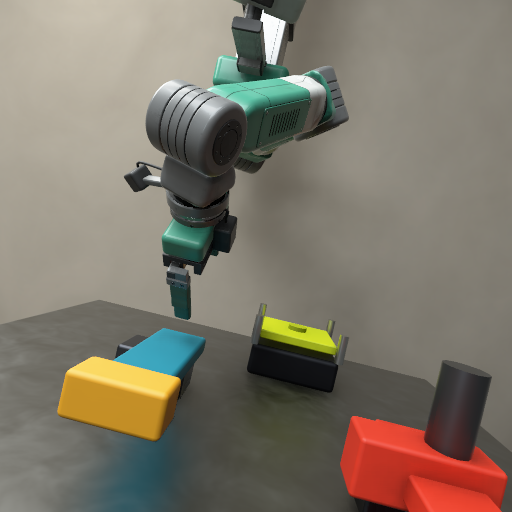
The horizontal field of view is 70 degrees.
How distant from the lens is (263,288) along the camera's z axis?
1208mm

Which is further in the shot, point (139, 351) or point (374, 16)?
point (374, 16)

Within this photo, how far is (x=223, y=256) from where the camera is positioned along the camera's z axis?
121.5cm

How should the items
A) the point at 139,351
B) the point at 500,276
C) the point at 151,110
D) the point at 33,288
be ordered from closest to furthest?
1. the point at 151,110
2. the point at 139,351
3. the point at 500,276
4. the point at 33,288

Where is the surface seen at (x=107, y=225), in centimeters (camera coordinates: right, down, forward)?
(-50.2, -10.3, 123.8)

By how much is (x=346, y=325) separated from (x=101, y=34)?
1273 mm

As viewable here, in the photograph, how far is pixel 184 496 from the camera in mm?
307

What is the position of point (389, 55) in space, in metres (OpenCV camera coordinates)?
(0.431, -0.647, 1.181)

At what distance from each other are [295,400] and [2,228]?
1204 mm

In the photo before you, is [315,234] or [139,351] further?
[315,234]

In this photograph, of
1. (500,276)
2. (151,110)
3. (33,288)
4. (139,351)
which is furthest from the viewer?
(33,288)

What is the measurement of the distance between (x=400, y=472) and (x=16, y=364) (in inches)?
18.35

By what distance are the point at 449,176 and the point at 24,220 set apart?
1.422 meters

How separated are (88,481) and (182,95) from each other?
0.336 meters

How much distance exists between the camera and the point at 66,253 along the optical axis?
4.091 feet

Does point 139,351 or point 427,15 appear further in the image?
point 427,15

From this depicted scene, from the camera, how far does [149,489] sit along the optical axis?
1.004 ft

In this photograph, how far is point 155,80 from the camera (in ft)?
4.025

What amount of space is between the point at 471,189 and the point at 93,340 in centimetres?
116.3

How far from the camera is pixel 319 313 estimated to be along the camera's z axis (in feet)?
3.927

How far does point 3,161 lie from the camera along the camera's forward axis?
4.131ft

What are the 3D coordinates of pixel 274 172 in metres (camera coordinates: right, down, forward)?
(0.061, -0.275, 1.204)

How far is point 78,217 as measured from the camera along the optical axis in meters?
1.244
